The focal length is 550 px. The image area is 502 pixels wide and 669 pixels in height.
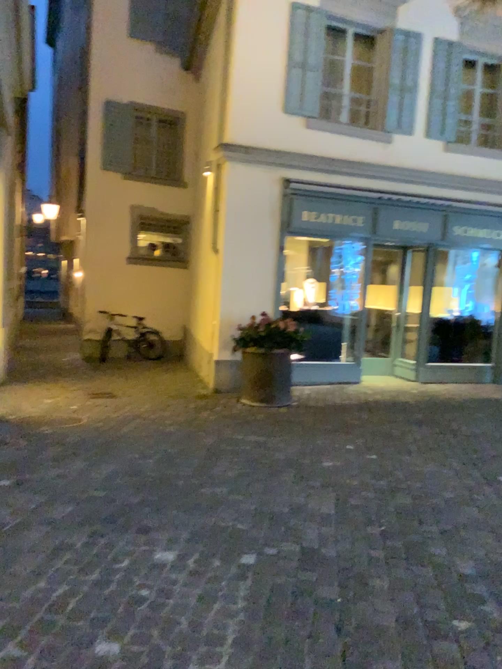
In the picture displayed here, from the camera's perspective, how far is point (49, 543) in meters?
2.65

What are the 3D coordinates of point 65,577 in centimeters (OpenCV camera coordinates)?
(-78, 106, 234)

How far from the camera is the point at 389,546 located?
285cm

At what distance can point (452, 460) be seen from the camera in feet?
14.8

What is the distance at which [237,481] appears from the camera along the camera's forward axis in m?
3.74

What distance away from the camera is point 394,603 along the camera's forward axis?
7.55 feet

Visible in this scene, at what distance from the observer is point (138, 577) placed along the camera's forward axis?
7.81 ft

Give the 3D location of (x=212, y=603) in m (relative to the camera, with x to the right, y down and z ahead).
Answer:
(-0.15, 1.11, 2.21)

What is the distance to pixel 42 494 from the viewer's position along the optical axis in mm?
3268

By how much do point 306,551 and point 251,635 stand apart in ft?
2.52

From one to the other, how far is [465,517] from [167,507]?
178cm

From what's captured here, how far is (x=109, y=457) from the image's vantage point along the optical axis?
4.04 m

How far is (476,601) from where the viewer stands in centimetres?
236

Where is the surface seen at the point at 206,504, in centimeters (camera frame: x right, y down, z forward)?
(-26, 105, 328)
